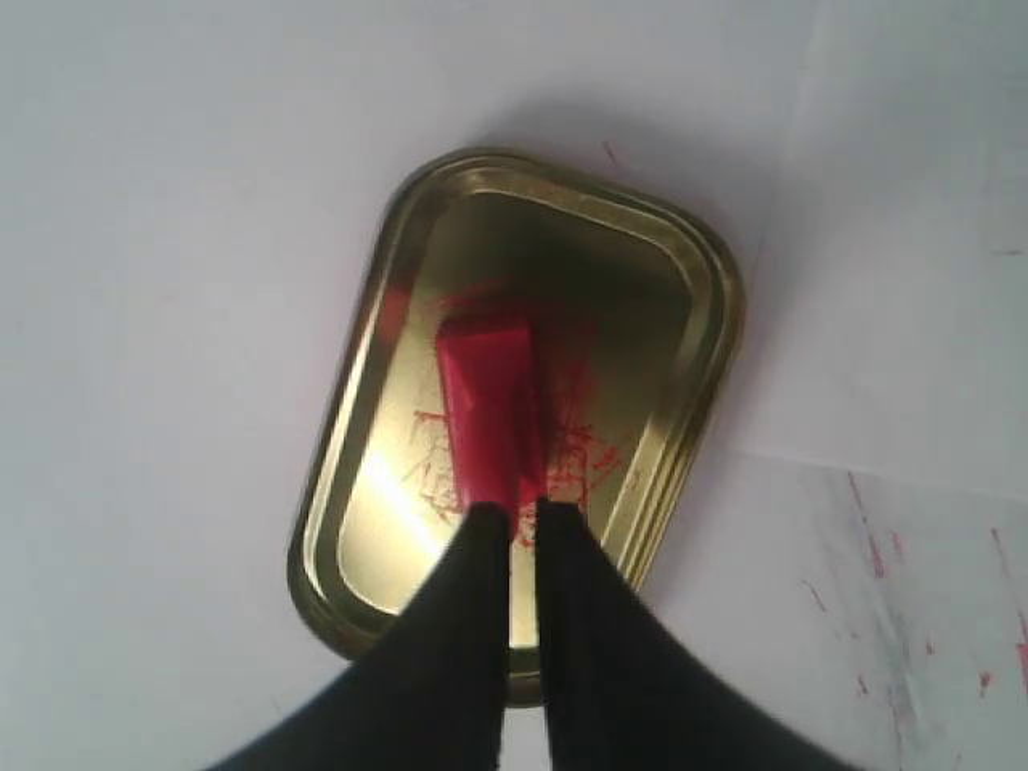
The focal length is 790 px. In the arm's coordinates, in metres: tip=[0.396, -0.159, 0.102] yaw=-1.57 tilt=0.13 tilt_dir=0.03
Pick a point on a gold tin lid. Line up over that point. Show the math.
Gold tin lid: pixel (630, 285)
Going straight down, the gripper lands at: (520, 455)
Offset right in the image ≈ 0.026 m
Offset up in the image ≈ 0.031 m
Image right, in the arm's axes = (cos(yaw), sin(yaw)) = (cos(-1.57), sin(-1.57)) = (0.001, -1.000)
Image up, in the arm's axes = (-sin(yaw), cos(yaw)) = (1.000, 0.001)
Move = offset right · image right + offset up · image up = 0.026 · (0.001, -1.000) + 0.031 · (1.000, 0.001) = (0.031, -0.026) m
Target = tip + move = (0.396, -0.159) + (0.031, -0.026) = (0.427, -0.185) m
Length of the move = √(0.031² + (-0.026)²) = 0.040 m
Lined up to begin with (within 0.02 m)? 0.040 ≥ 0.02, so no
